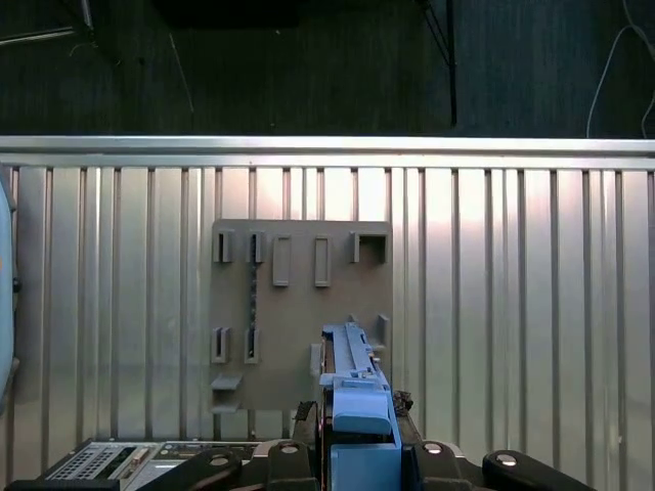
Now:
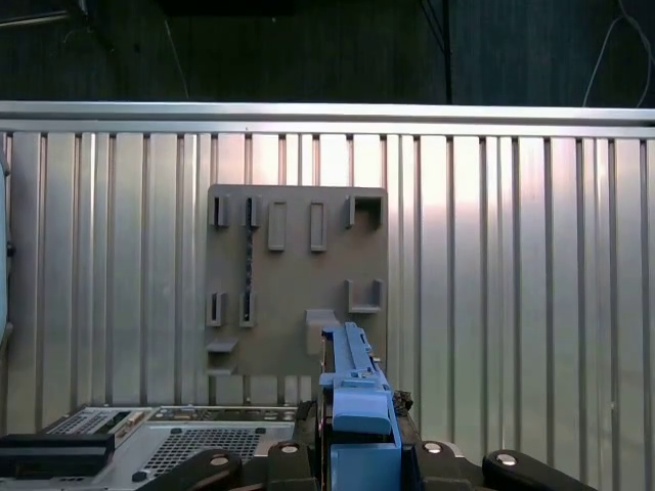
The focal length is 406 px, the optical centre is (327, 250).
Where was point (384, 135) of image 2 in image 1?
[388, 168]
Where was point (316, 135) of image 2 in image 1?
[320, 168]
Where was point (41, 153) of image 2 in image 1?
[47, 188]
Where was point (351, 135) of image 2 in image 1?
[355, 168]
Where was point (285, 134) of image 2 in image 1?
[289, 167]
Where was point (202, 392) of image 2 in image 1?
[207, 426]
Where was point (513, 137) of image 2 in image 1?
[519, 169]
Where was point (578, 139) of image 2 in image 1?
[585, 171]
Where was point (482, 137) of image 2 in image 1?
[488, 169]
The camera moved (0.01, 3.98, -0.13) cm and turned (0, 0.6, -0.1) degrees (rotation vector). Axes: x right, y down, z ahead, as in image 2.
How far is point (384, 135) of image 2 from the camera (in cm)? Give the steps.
Match in image 1: (388, 168)
Lens distortion: small
With the camera's turn undone = (388, 168) rotated by (0, -0.6, 0.1) degrees = (384, 168)
Shift in y = 168 − 135 = 33 px
Pixels from centre = 168 − 250 = -82 px
Depth = (focal length × move down − pixels from centre × move ahead) / shift = (406 × 3.98 − (-82) × (-0.13)) / 33 = (1615.88 − 10.66) / 33 = 1605.22 / 33 = 48.6 cm
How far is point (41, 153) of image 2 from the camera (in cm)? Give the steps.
Match in image 1: (47, 188)
Lens distortion: small
With the camera's turn undone = (47, 188) rotated by (0, -0.6, 0.1) degrees = (41, 187)
Shift in y = 187 − 153 = 34 px
Pixels from centre = 187 − 250 = -63 px
Depth = (focal length × move down − pixels from centre × move ahead) / shift = (406 × 3.98 − (-63) × (-0.13)) / 34 = (1615.88 − 8.19) / 34 = 1607.69 / 34 = 47.3 cm
